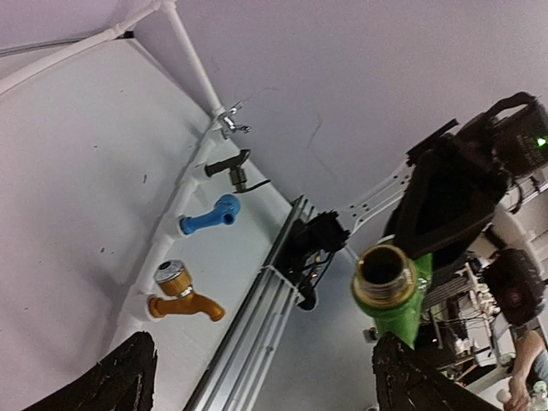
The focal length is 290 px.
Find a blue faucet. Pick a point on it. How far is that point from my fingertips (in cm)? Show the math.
Where the fingertips would meet: pixel (267, 348), depth ≈ 9.4 cm
Blue faucet: pixel (225, 211), depth ≈ 41.6 cm
Forward = object depth - fingertip depth = 41.6 - 9.4 = 32.2 cm
Right of the fingertips ≈ -6.0 cm
Down from the fingertips ≈ -3.6 cm
Total distance = √(forward² + right² + down²) = √(32.2² + (-6.0)² + (-3.6)²) = 33.0 cm
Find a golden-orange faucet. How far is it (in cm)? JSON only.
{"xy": [172, 276], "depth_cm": 29.2}
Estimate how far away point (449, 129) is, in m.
0.45
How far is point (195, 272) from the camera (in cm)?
48.7
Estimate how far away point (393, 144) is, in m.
0.70
